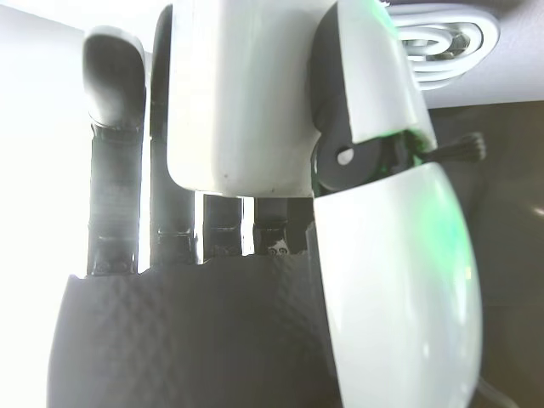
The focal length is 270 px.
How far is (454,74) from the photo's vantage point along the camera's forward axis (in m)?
0.220

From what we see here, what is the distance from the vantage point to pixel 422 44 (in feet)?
0.657

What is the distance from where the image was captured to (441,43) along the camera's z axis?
7.64 inches

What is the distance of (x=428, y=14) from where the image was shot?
172 millimetres
